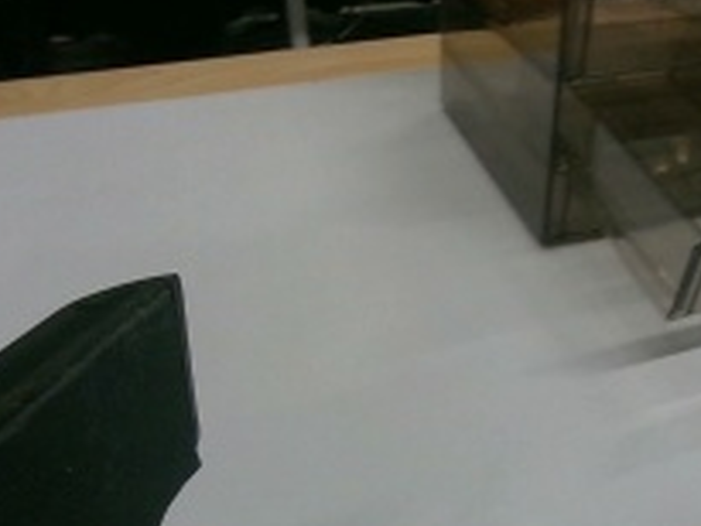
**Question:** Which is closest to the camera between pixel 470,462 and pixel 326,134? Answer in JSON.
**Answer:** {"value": "pixel 470,462"}

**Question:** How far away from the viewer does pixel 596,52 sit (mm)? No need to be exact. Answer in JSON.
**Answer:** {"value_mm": 242}

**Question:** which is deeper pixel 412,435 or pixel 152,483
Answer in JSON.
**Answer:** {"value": "pixel 412,435"}

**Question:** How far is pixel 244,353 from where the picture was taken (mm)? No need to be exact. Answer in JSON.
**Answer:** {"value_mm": 260}

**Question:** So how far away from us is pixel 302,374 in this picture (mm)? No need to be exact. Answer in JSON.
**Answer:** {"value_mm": 250}

